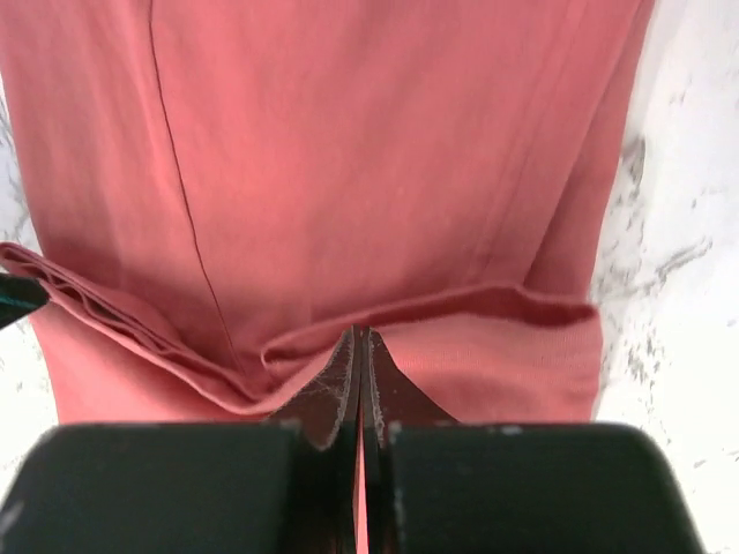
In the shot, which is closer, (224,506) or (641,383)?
(224,506)

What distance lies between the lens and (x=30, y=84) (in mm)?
194

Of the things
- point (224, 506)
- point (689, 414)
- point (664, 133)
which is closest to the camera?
point (224, 506)

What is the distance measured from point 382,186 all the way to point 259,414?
10.7 centimetres

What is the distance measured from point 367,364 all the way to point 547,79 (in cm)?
10.8

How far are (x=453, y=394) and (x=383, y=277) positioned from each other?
0.051m

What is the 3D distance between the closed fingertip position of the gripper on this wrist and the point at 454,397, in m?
0.048

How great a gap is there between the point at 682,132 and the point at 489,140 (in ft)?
0.202

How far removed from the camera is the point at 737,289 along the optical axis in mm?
154

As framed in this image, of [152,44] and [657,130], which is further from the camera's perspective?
[152,44]

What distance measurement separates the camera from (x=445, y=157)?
0.159m

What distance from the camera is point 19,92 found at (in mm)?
197

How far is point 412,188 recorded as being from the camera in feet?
0.540

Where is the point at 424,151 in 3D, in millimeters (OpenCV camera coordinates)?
(20, -45, 160)

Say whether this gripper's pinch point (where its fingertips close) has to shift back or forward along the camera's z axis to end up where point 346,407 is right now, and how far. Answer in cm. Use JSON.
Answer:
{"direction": "back", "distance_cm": 6.4}

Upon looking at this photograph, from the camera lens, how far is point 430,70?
5.96 inches

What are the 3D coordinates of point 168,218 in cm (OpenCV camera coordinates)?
(-8.5, -2.5, 19.2)

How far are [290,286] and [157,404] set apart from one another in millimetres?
83

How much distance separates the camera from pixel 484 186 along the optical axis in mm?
158

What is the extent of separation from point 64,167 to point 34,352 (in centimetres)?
11.7

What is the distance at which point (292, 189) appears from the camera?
176 mm

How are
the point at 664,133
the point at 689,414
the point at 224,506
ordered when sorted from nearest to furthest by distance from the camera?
1. the point at 224,506
2. the point at 664,133
3. the point at 689,414

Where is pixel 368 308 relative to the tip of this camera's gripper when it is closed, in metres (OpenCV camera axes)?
(0.002, -0.009, 0.030)

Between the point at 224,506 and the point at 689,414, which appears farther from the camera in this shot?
the point at 689,414

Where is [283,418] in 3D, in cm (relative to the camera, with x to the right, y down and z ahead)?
(-1.5, 2.5, 7.9)

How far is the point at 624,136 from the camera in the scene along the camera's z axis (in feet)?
0.490

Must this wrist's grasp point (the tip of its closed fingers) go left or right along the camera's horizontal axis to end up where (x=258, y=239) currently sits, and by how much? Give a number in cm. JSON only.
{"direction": "left", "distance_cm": 4.3}
